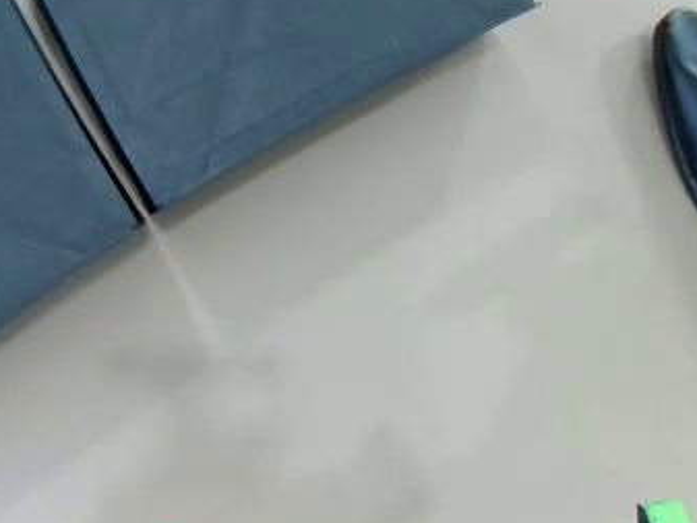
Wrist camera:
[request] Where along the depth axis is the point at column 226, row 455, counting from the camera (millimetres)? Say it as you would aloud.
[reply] Three hundred sixty-five millimetres
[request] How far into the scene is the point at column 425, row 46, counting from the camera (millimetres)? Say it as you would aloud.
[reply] Three hundred forty-nine millimetres
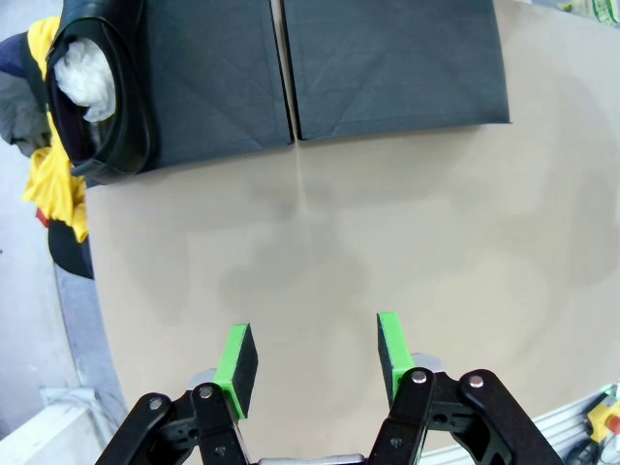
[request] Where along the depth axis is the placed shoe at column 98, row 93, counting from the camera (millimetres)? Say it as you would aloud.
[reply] Two hundred thirty millimetres
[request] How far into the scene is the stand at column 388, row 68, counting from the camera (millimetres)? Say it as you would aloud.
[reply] Two hundred ninety-one millimetres
